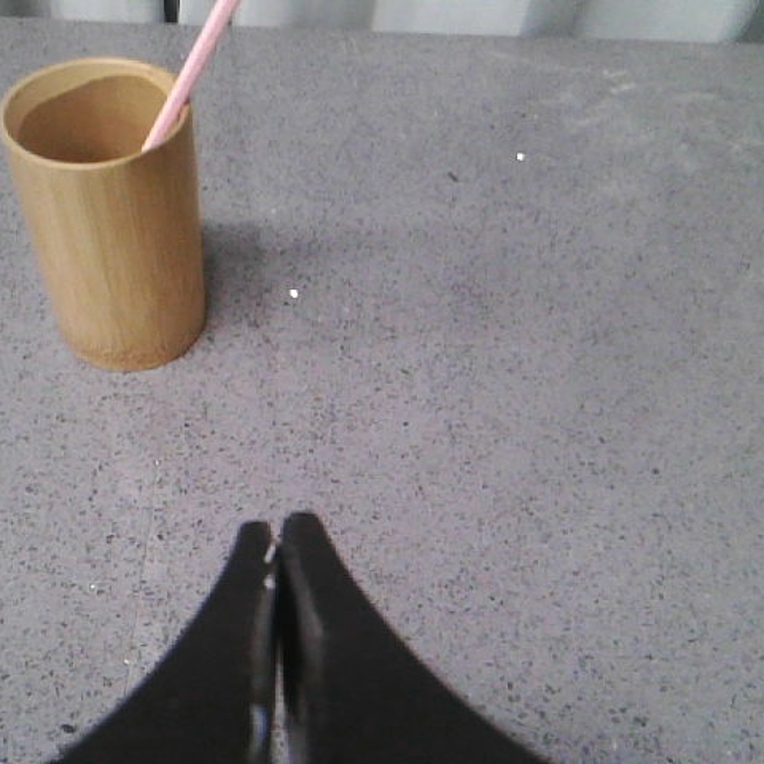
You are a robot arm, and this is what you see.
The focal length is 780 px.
**Question:** What's the distance from my viewpoint to the bamboo cup near 109,206?
**Answer:** 31.6 cm

**Question:** What gripper opening do I need for the bamboo cup near 109,206?
**Answer:** 7.5 cm

**Question:** Okay, and how long is the bamboo cup near 109,206?
**Answer:** 14.6 cm

